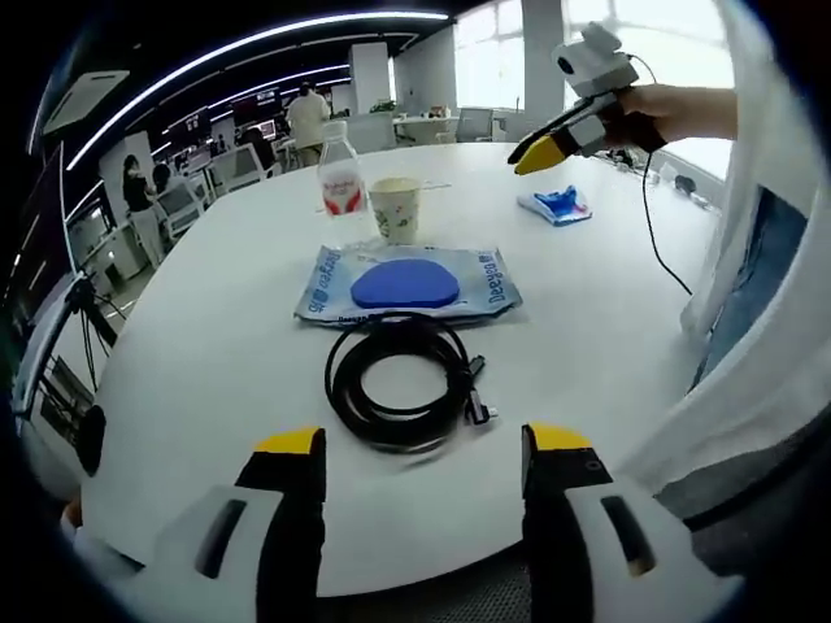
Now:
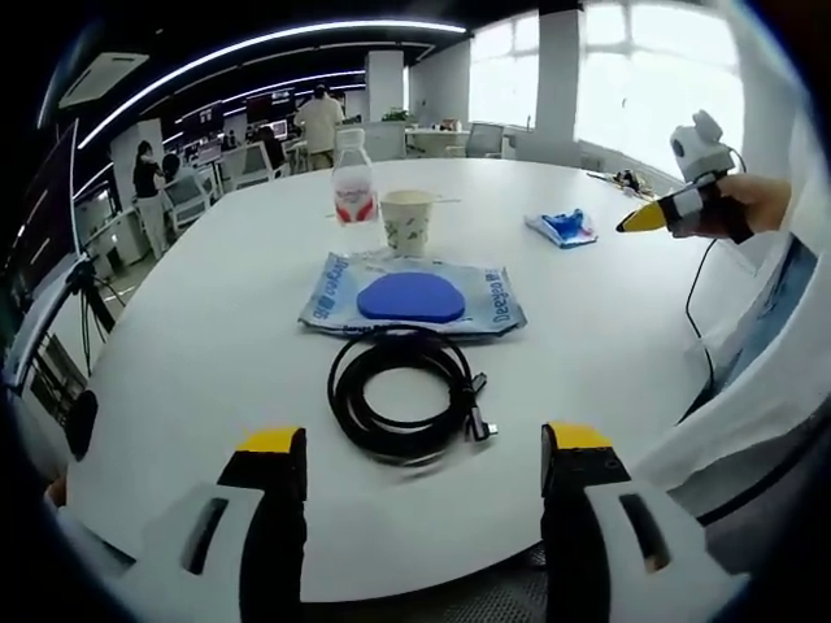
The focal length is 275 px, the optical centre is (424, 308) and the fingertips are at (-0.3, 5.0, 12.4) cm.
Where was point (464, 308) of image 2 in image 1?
[458, 291]
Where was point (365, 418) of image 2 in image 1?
[364, 408]
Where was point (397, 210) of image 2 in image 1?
[385, 199]
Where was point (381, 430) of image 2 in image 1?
[380, 419]
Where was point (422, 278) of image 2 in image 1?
[415, 264]
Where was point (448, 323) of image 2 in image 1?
[443, 307]
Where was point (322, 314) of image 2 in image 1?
[317, 308]
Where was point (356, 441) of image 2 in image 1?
[356, 432]
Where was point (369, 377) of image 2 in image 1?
[366, 366]
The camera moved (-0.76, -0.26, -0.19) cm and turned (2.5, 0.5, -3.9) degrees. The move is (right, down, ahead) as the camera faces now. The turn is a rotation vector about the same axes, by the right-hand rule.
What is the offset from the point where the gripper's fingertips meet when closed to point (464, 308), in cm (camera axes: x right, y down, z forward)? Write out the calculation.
Same point in image 1: (458, 291)
Lens distortion: small
Corrected for the turn = (458, 291) rotated by (-2.5, -0.5, 3.9) degrees = (456, 305)
Parallax in x = 456 - 464 = -8 px, too small to triangulate
Depth ≈ 27.4 cm
Right of the camera = (x - centre x) * depth / focal length = (464 - 424) * 27.4 / 275 = 4.0 cm
Down from the camera = (y - centre y) * depth / focal length = (308 - 308) * 27.4 / 275 = 0.0 cm
From the fingertips = (right, down, depth) - fingertips = (4.0, 0.0, 27.4) - (-0.3, 5.0, 12.4) = (4.3, -5.0, 15.0) cm
If I closed now, would that point be between the fingertips? no
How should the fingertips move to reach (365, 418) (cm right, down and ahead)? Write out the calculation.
Same point in image 1: (364, 408)
Lens distortion: small
Corrected for the turn = (364, 408) rotated by (-2.5, -0.5, 3.9) degrees = (353, 418)
Parallax in x = 353 - 365 = -12 px
Pixels from centre = 353 - 424 = -71 px
Depth = (focal length * move right - pixels from centre * move ahead) / parallax = (275 * (-0.76) - (-71) * (-0.19)) / (-12) = (-209 - 13.49) / (-12) = -222.49 / (-12) = 18.5 cm
Right of the camera ≈ -4.3 cm
Down from the camera ≈ 8.0 cm
From the fingertips = (right, down, depth) - fingertips = (-4.3, 8.0, 18.5) - (-0.3, 5.0, 12.4) = (-4.0, 3.0, 6.1) cm
If I closed now, would that point be between the fingertips? no
